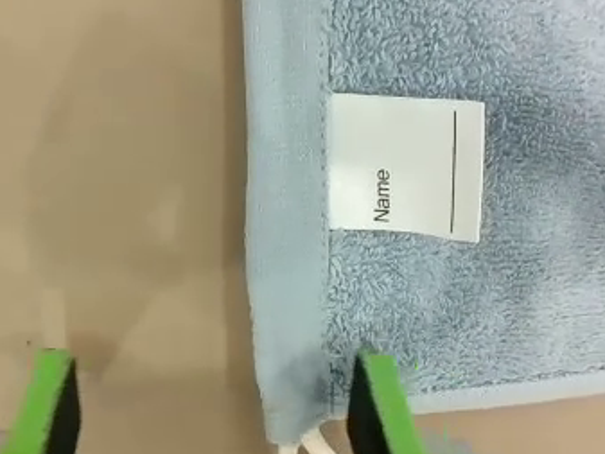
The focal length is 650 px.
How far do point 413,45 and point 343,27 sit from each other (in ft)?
0.052

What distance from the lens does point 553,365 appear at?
6.59 inches

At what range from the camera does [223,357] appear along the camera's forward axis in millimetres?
154

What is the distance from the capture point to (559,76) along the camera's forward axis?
14.2cm

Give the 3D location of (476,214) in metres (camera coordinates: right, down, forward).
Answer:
(0.041, -0.003, 0.150)

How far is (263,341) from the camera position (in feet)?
0.503

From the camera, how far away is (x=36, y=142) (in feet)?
0.436

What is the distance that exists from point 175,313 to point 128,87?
0.175 feet

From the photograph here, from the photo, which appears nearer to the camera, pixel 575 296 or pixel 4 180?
pixel 4 180

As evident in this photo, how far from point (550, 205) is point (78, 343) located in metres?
0.120

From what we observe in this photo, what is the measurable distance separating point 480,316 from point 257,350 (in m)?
0.056

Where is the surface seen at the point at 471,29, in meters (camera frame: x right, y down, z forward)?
(0.038, -0.043, 0.136)

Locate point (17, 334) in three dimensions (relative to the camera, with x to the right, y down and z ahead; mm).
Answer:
(-69, 27, 146)

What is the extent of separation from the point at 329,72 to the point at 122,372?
8.6 cm

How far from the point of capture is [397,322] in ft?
0.511

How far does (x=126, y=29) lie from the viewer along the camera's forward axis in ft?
0.420

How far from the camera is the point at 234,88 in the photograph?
5.33 inches

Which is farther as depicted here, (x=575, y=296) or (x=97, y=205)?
(x=575, y=296)

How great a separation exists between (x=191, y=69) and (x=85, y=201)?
0.038 m

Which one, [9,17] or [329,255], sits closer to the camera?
[9,17]

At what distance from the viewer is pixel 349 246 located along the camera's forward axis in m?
0.148
